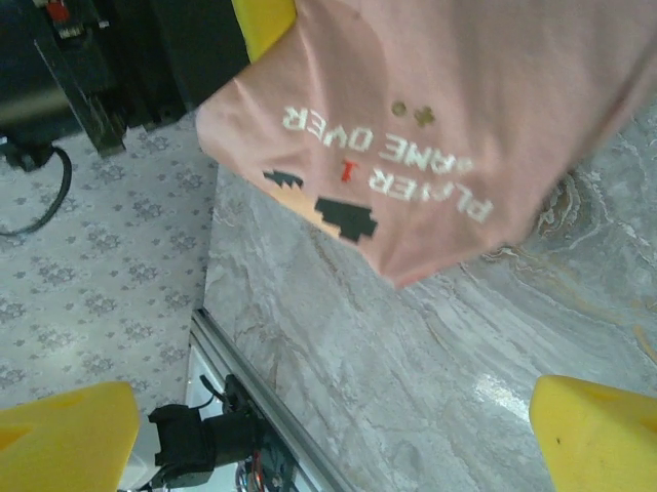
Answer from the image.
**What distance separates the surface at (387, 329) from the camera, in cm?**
roughly 34.1 cm

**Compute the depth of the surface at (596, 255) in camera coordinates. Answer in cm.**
roughly 21.2 cm

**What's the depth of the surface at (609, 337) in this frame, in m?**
roughly 0.206 m

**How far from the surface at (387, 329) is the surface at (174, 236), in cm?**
roughly 51.5 cm

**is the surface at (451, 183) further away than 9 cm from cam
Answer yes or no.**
yes

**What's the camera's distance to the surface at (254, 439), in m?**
roughly 0.520 m

